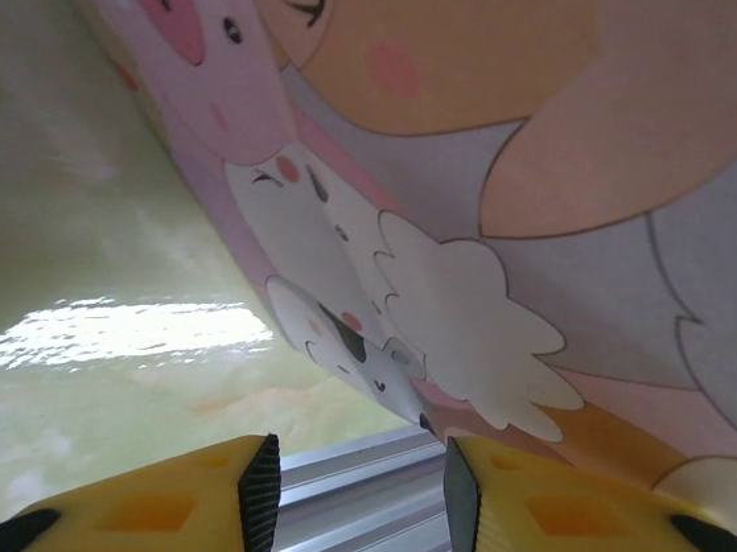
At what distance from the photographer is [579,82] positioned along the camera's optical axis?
4.5 cm

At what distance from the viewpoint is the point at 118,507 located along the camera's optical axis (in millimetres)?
66

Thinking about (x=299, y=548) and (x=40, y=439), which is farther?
(x=299, y=548)

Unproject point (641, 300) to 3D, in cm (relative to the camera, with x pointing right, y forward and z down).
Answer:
(2.9, 5.6, 0.3)

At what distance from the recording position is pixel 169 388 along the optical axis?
0.472 ft

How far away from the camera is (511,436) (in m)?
0.096

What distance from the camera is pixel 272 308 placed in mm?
152

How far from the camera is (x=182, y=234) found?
13.3 cm

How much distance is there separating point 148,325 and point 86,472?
1.67 inches

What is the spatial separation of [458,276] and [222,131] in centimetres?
5.5

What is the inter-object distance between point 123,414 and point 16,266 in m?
0.049

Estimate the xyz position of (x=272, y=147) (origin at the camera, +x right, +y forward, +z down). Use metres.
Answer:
(-0.017, 0.089, -0.022)

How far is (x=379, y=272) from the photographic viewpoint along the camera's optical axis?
0.301 ft

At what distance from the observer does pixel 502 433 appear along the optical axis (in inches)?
3.88

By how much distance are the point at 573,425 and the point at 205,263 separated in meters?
0.100

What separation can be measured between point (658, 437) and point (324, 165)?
0.198 ft

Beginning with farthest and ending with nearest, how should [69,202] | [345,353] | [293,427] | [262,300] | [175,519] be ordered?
1. [293,427]
2. [262,300]
3. [345,353]
4. [69,202]
5. [175,519]

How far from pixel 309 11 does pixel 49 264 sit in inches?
3.49

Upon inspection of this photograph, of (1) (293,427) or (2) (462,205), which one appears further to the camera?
(1) (293,427)

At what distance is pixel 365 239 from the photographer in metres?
0.087

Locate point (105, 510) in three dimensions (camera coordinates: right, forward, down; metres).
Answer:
(-0.033, 0.064, 0.029)

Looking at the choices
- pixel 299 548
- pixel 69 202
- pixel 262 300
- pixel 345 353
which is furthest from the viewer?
pixel 299 548

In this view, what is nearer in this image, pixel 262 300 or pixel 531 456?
pixel 531 456
